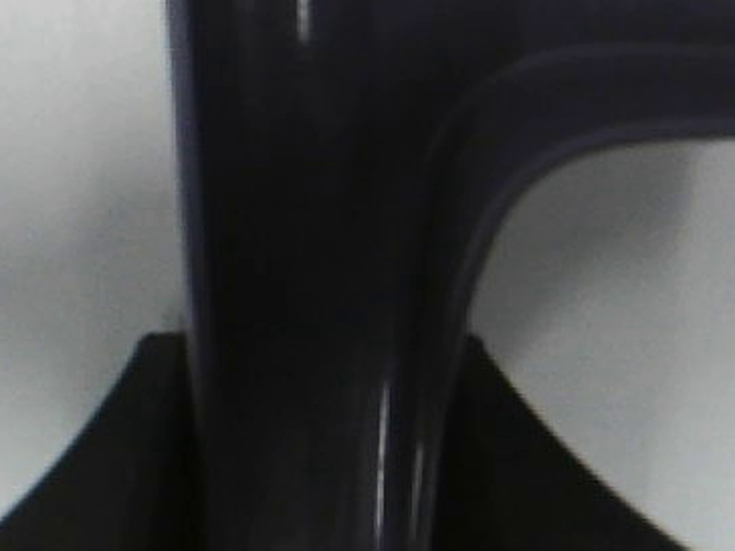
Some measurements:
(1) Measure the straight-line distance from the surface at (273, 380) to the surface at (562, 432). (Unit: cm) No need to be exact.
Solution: 4 cm
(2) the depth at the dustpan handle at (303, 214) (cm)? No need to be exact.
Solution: 11 cm
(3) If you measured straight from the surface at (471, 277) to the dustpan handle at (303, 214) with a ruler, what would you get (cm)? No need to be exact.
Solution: 2 cm
